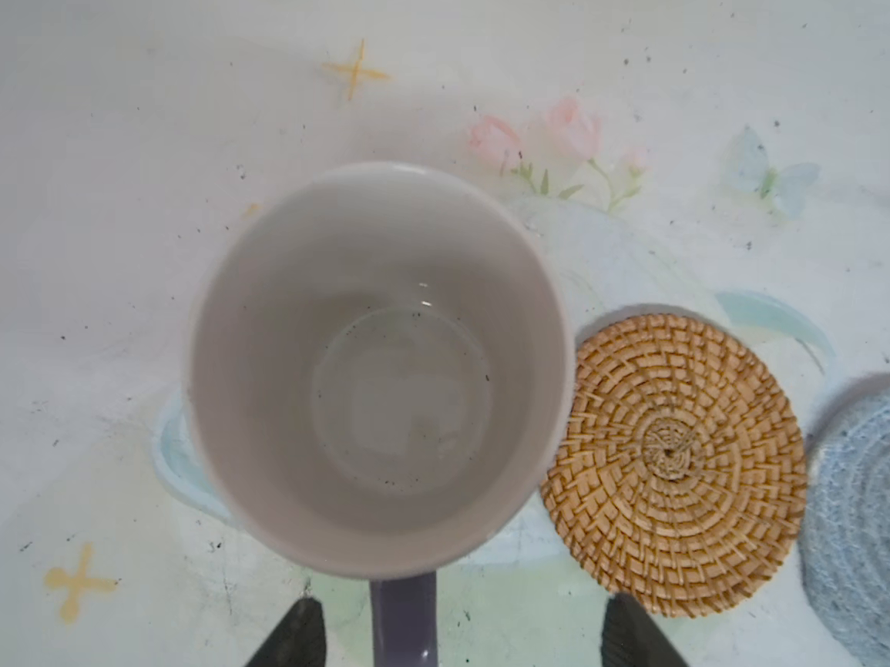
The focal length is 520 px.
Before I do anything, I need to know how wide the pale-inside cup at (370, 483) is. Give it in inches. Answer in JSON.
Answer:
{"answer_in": 3.3}
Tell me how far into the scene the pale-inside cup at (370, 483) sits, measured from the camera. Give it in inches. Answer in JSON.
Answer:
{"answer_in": 7.6}
